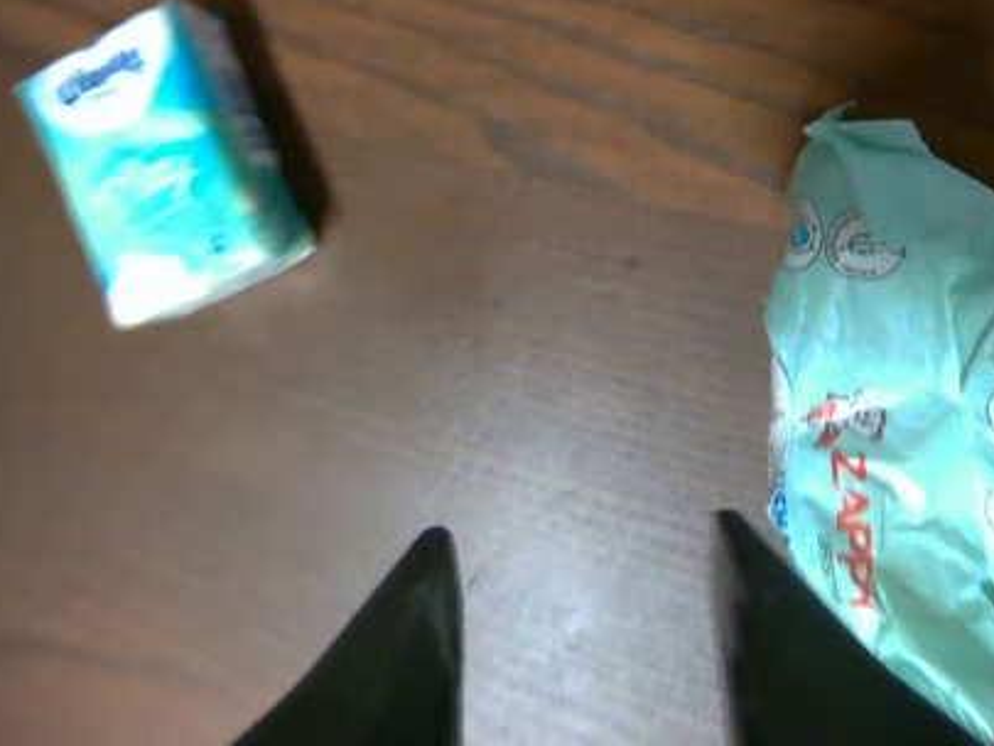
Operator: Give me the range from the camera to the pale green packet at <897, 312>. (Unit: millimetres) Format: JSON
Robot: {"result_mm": 130}
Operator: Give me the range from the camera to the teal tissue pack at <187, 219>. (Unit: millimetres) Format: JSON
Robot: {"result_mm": 205}
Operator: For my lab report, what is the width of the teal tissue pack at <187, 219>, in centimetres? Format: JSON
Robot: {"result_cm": 5.5}
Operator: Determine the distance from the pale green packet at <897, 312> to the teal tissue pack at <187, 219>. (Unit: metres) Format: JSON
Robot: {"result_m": 0.171}
